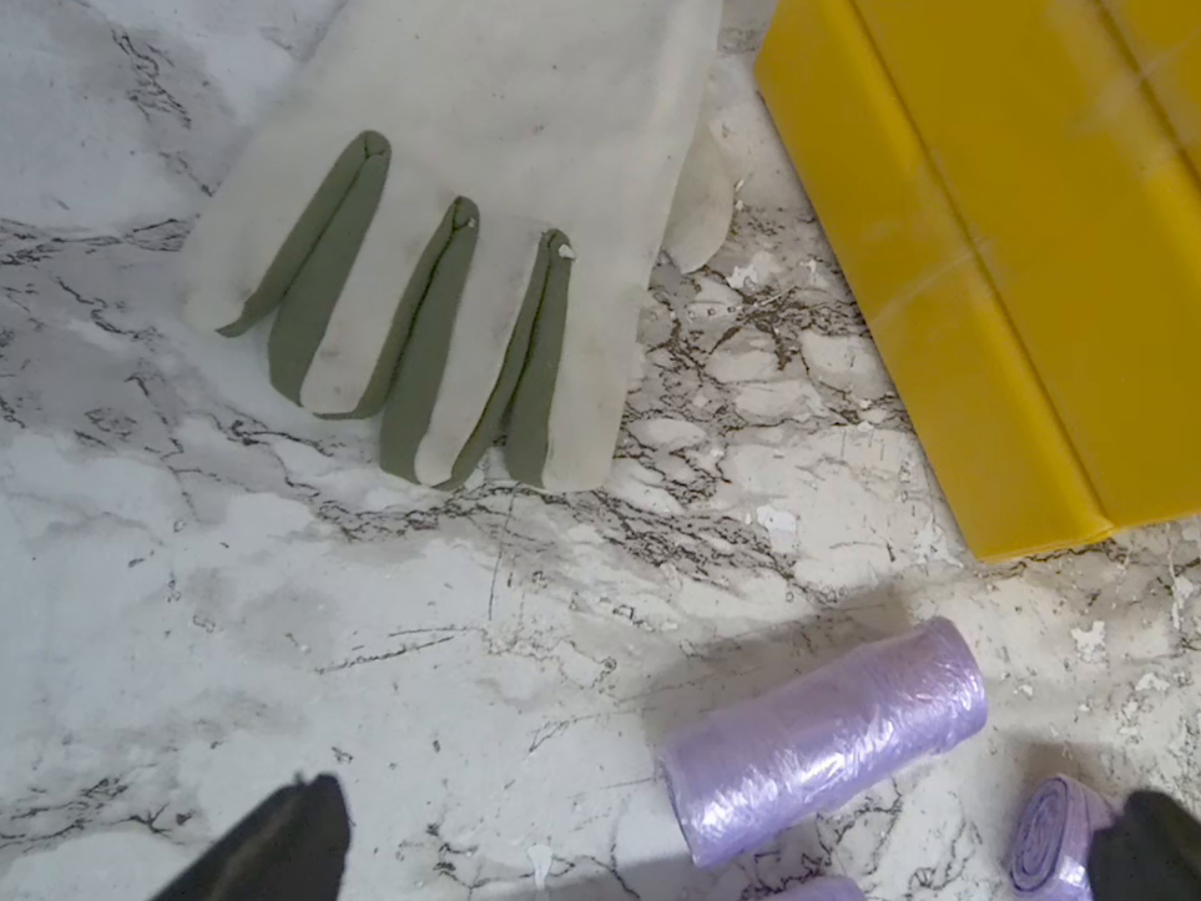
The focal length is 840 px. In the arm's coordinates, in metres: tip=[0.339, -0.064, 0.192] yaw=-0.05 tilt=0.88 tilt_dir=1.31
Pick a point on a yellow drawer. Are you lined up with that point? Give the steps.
Yellow drawer: at (970, 391)
Going straight down, the gripper lands at: (565, 749)
Offset right in the picture ≈ 0.116 m
Offset up in the picture ≈ 0.100 m
Picture right, in the arm's axes = (cos(yaw), sin(yaw)) = (cos(-0.05), sin(-0.05)) = (0.999, -0.050)
Picture up, in the arm's axes = (-sin(yaw), cos(yaw)) = (0.050, 0.999)
Move = offset right × picture right + offset up × picture up = 0.116 × (0.999, -0.050) + 0.100 × (0.050, 0.999) = (0.121, 0.094) m
New position = tip + move = (0.339, -0.064) + (0.121, 0.094) = (0.460, 0.030) m
Length of the move = √(0.121² + 0.094²) = 0.153 m
Lined up (within 0.02 m)? 0.153 ≥ 0.02, so no
